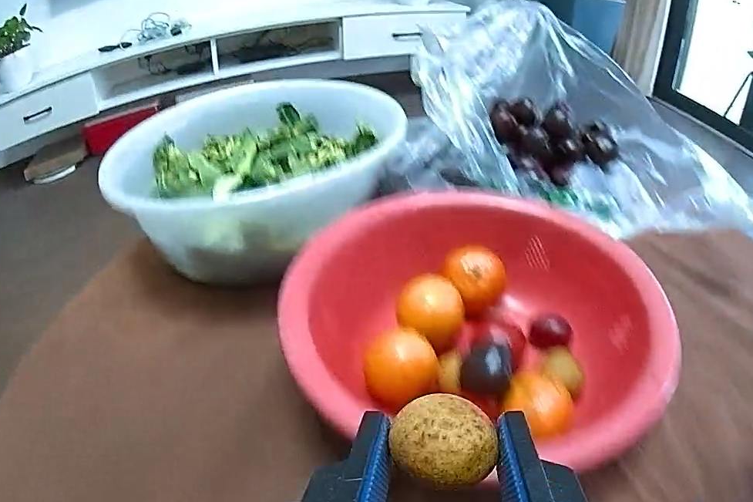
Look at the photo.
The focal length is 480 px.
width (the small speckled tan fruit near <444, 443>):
3 centimetres
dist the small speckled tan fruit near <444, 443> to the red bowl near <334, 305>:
15 centimetres
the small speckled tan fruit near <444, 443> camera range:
11 centimetres
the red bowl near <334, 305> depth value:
25 centimetres
